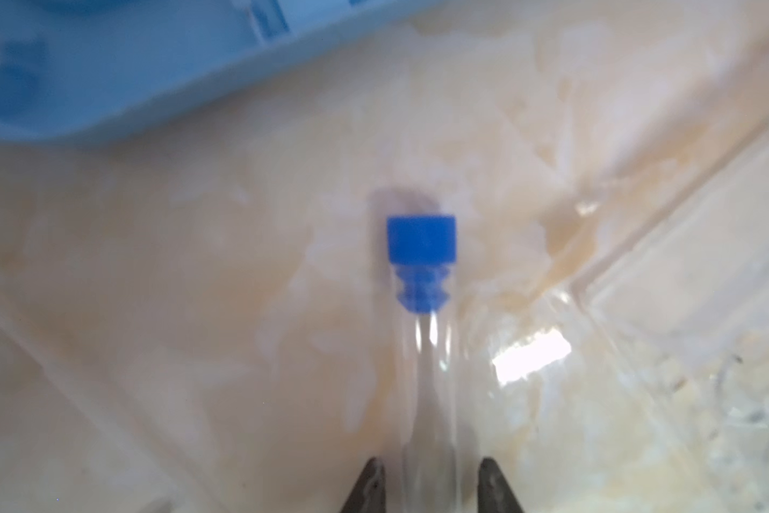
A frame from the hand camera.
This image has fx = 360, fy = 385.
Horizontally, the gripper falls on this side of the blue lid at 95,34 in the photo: right
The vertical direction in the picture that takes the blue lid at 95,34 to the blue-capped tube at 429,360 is down.
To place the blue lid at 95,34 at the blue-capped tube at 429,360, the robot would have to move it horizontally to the right in the image.
